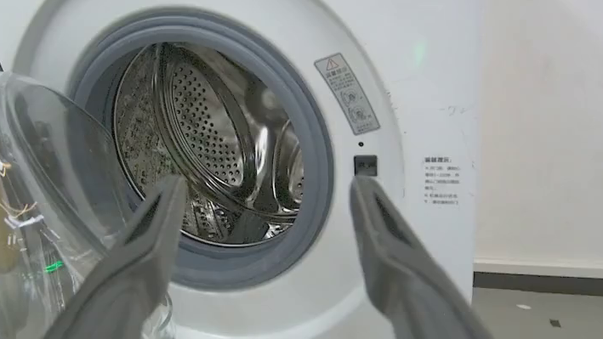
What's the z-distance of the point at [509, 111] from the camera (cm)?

84.3 centimeters.

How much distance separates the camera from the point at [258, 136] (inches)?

34.0 inches.

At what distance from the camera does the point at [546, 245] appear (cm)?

91.6 centimeters.

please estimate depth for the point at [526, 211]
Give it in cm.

90.1 centimeters.

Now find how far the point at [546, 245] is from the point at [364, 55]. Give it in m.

0.749 meters.

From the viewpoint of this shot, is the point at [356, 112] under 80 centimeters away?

Yes.

